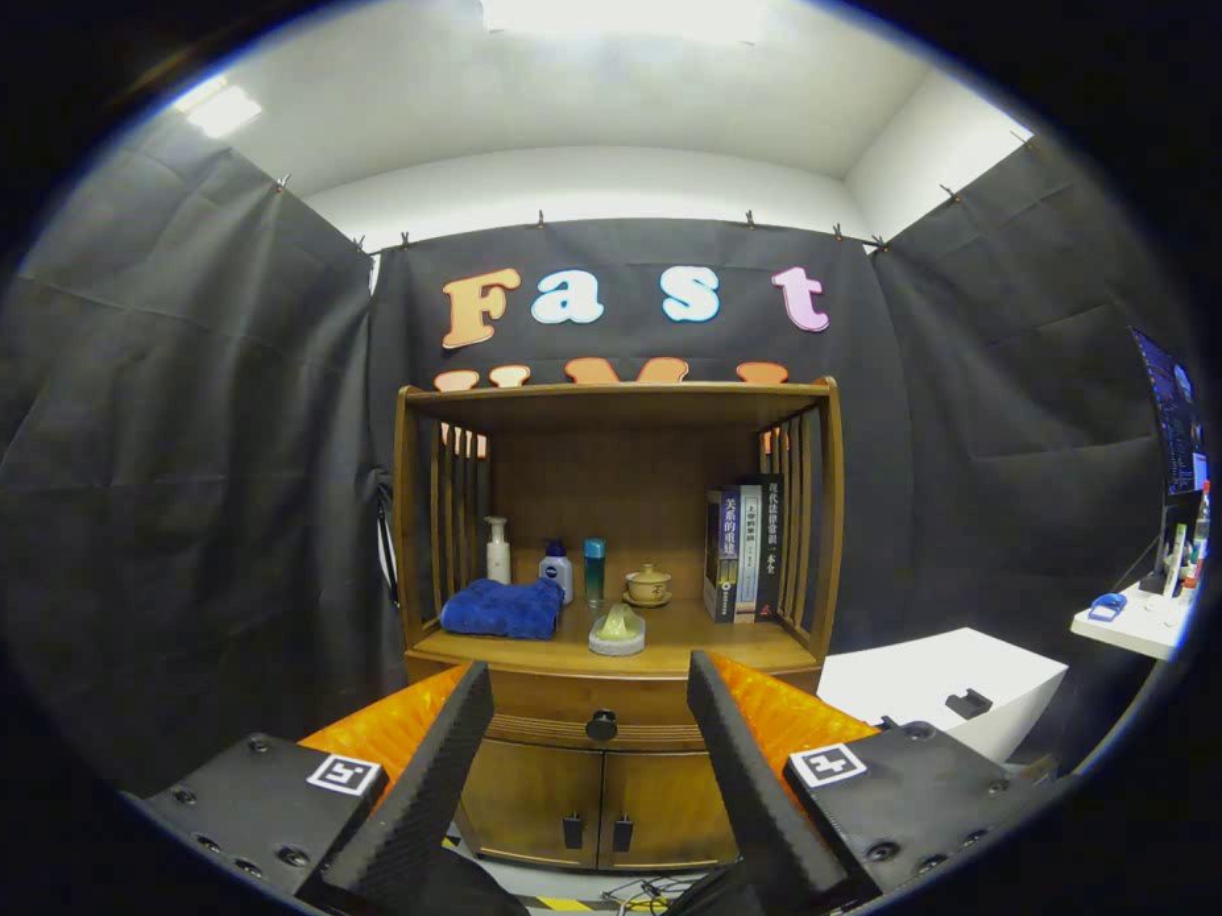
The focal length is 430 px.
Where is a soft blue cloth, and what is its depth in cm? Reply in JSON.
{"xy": [492, 609], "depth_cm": 59.9}
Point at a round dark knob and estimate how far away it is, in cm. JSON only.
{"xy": [604, 725], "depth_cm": 47.8}
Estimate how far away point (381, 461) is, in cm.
135.6
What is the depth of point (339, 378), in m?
1.226
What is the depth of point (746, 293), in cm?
121.0
